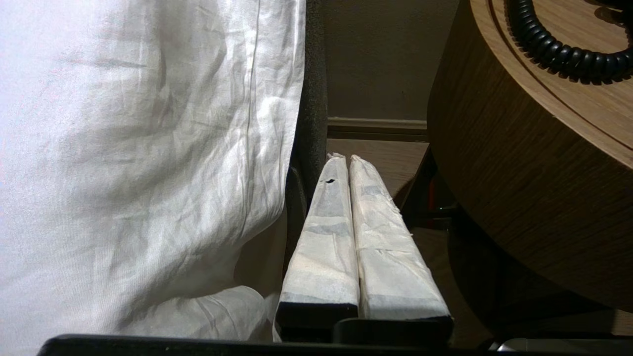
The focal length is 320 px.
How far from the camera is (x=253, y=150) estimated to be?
227mm

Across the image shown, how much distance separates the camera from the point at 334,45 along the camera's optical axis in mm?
672

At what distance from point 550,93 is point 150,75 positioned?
238mm

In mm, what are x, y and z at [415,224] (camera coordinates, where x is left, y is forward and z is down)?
(-228, 776, 105)

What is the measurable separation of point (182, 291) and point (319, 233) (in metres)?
0.120

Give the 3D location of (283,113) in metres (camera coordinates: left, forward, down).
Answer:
(0.028, 0.246, -0.051)

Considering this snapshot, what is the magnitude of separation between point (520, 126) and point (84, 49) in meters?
0.258

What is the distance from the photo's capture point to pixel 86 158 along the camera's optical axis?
138 mm

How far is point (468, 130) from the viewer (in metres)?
0.280

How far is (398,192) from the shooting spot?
85.5cm

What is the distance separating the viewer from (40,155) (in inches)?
5.11

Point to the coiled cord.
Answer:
[559,49]

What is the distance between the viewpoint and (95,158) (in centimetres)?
14.0

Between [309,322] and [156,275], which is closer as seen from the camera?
[309,322]

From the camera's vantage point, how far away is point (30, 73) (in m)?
0.137

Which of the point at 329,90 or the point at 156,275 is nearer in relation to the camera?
the point at 156,275

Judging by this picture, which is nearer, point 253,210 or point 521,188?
point 253,210

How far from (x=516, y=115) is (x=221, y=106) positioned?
0.200 metres
